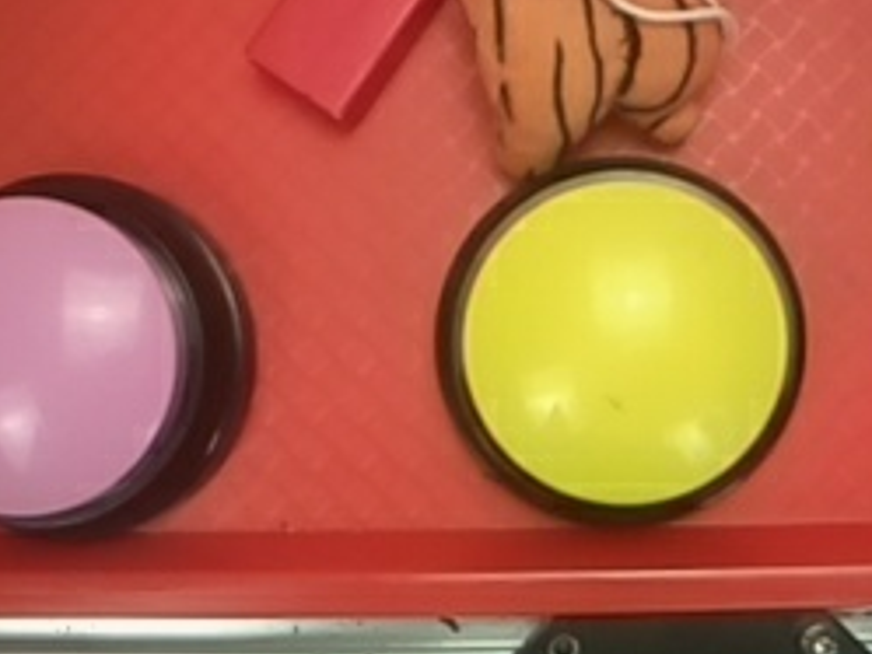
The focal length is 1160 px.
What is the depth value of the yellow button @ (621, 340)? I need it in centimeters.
about 24.7 cm
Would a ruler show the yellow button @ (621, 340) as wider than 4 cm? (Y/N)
Y
